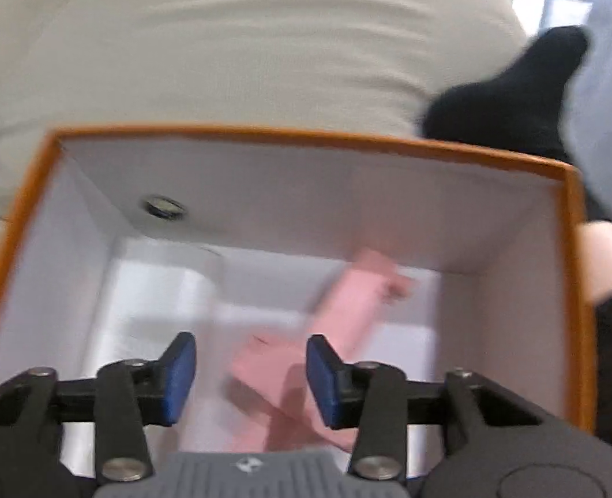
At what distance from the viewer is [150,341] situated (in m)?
0.230

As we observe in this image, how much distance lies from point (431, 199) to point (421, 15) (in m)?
0.287

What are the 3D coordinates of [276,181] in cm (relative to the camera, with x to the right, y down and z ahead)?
(-1.2, -2.9, 18.2)

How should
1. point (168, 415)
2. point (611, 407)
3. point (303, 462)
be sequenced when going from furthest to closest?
1. point (611, 407)
2. point (168, 415)
3. point (303, 462)

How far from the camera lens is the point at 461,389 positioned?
8.6 centimetres

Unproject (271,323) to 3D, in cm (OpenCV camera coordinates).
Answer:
(-1.9, 4.2, 23.7)

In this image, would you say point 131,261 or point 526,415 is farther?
point 131,261

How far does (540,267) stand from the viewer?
0.520ft

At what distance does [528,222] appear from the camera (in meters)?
0.171

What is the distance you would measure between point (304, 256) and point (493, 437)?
0.191 meters

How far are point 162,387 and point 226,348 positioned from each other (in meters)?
0.142

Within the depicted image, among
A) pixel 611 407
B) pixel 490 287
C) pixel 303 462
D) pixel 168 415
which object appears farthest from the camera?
pixel 490 287

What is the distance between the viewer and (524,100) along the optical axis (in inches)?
10.47

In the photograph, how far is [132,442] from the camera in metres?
0.062

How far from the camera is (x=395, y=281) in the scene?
8.76 inches

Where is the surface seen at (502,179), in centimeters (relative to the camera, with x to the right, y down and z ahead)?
(7.7, -2.7, 15.2)

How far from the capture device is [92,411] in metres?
0.081

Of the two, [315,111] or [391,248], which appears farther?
[315,111]

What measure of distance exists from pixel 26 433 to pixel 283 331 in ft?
0.591

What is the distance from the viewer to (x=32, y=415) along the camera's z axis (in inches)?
2.54

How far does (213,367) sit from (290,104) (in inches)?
8.01

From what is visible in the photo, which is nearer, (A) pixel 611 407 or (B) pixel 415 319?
(A) pixel 611 407

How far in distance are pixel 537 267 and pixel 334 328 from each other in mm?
100
